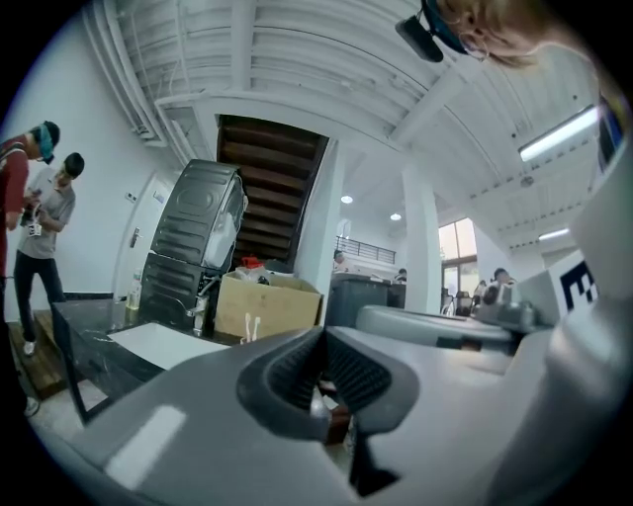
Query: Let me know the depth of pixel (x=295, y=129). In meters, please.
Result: 1.516
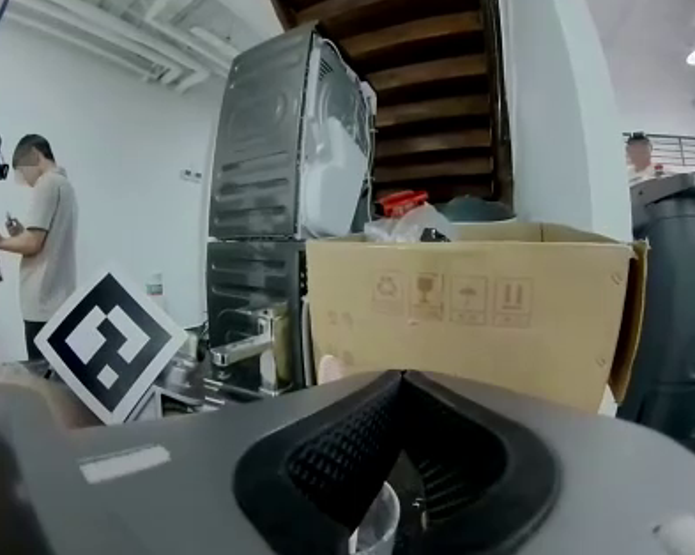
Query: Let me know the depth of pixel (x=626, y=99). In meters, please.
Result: 1.237
